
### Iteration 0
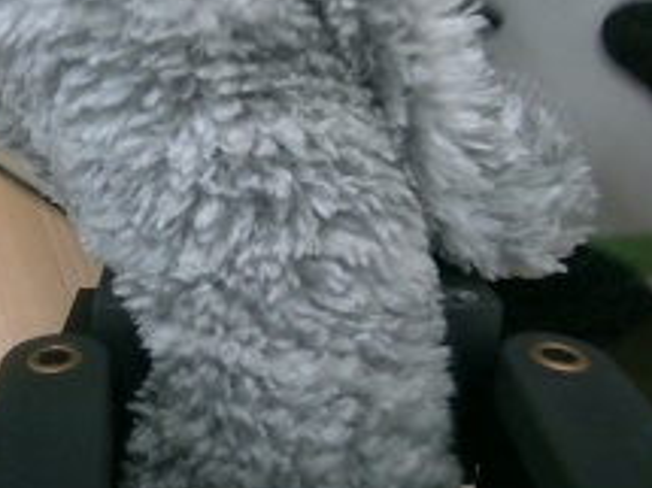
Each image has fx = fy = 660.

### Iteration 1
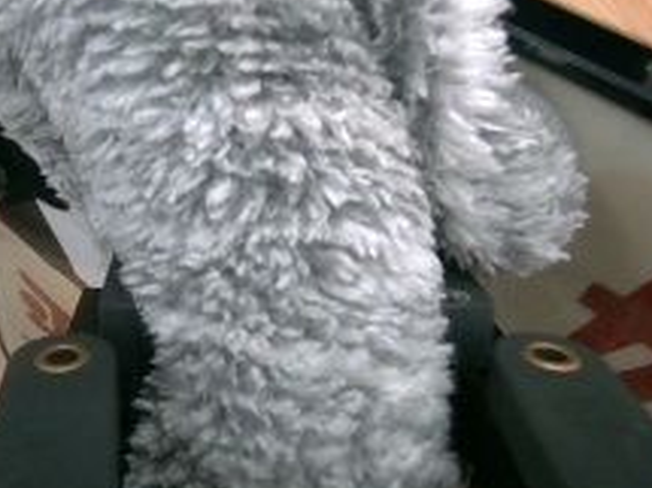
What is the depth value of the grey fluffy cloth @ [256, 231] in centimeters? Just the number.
7
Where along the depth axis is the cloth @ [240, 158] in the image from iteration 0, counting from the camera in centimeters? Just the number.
7

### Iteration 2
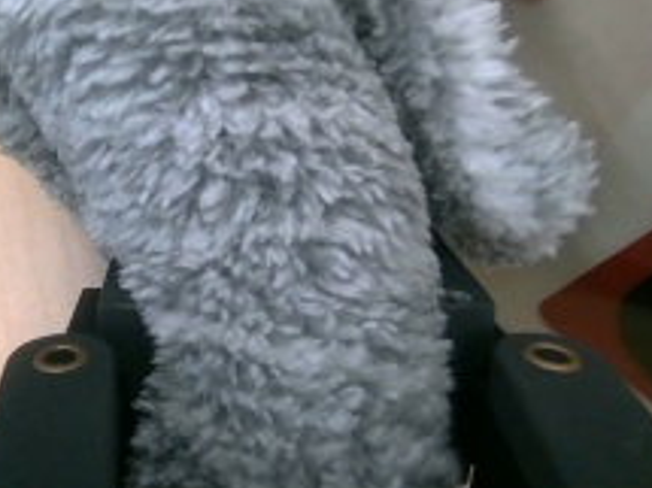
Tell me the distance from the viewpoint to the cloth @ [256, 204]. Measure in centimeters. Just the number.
7
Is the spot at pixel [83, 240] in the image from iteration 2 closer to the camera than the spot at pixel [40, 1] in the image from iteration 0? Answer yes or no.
no
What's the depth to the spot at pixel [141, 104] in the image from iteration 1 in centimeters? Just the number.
7
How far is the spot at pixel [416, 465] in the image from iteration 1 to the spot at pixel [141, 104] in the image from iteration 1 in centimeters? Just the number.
5
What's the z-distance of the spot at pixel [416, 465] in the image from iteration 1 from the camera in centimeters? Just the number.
8
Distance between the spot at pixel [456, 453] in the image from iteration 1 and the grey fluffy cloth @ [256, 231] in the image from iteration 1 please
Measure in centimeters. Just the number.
4
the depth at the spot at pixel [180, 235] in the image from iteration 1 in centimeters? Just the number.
7
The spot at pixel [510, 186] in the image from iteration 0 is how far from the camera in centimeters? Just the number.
8
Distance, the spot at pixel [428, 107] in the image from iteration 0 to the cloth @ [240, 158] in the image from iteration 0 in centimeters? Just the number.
2
